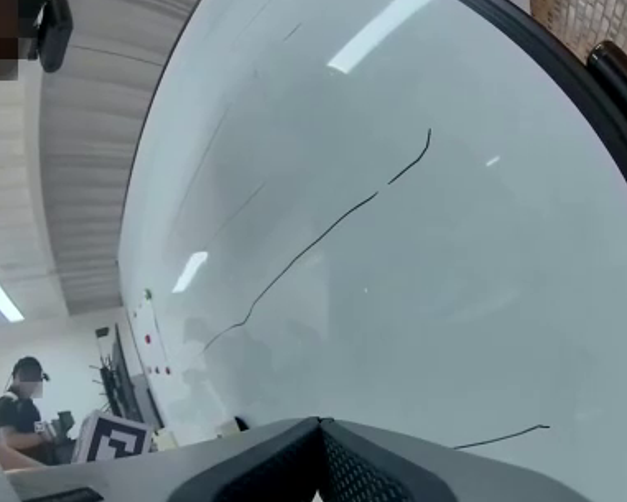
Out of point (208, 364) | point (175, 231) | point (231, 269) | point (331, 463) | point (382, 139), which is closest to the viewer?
point (331, 463)

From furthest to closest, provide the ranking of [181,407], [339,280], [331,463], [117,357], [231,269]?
1. [117,357]
2. [181,407]
3. [231,269]
4. [339,280]
5. [331,463]

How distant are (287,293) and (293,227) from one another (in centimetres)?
5.6

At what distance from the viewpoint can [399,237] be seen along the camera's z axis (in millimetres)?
143

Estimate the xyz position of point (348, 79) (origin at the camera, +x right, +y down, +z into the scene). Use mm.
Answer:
(23, -123, 163)

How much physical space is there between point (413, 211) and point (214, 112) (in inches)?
11.01

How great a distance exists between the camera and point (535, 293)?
0.094m

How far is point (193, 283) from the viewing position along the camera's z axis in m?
0.346

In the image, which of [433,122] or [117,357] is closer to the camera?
[433,122]

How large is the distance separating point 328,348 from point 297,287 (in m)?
0.056

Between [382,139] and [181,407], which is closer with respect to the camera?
[382,139]

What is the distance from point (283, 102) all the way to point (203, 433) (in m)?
0.579

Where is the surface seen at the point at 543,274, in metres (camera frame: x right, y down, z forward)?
(0.109, 0.007, 0.092)

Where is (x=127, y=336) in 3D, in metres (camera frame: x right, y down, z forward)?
(-2.945, 1.236, 3.231)

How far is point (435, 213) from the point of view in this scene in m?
0.129

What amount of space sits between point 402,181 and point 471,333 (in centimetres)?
9.4

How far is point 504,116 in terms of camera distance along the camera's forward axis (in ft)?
0.335

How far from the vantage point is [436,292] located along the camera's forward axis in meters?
0.128

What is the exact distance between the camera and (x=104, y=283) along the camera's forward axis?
3056mm

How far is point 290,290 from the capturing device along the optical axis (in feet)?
0.677

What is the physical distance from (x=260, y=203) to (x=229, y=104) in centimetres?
13.9

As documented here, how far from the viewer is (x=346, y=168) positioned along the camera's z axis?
6.57 inches
